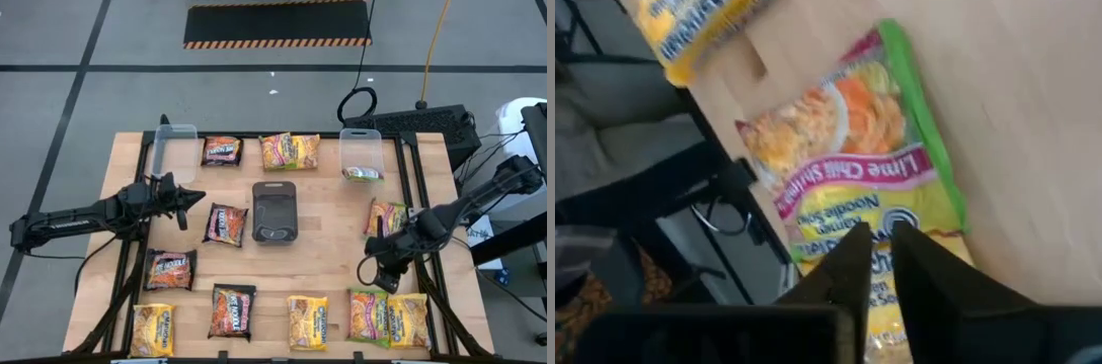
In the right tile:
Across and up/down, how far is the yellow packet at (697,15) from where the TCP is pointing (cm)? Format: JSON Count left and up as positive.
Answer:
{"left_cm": 10.5, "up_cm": 7.6}
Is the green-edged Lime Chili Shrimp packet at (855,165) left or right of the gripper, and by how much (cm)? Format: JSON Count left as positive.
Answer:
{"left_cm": 0.5}
